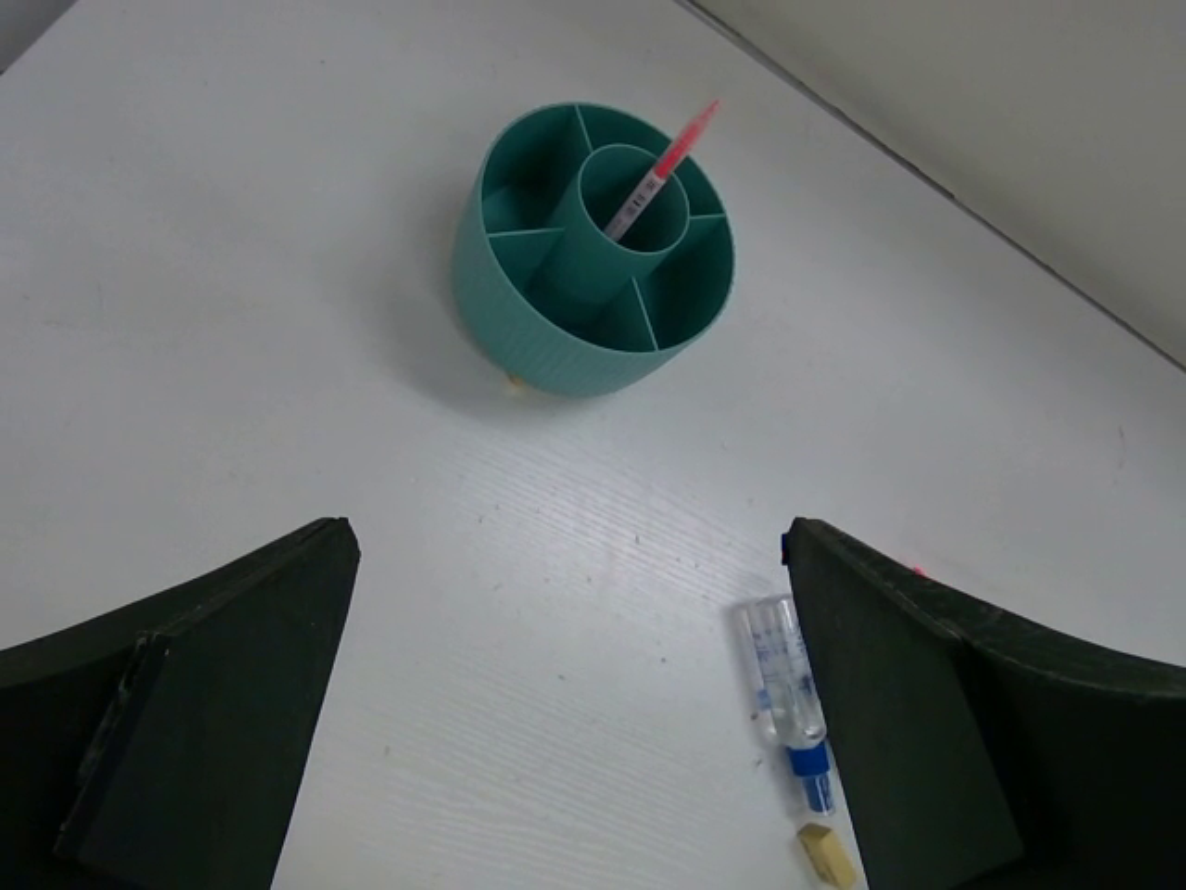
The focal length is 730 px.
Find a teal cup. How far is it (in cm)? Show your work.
Pixel: (538, 343)
Edge pixels: (593, 104), (593, 395)
Apparent size = 395 − 104 = 291 px
Physical size ≈ 16.1 cm
Distance = focal length × physical size / apparent size = 730 × 16.1 / 291 = 40.4 cm
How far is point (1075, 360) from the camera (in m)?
0.665
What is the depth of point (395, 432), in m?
0.405
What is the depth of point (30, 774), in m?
0.066
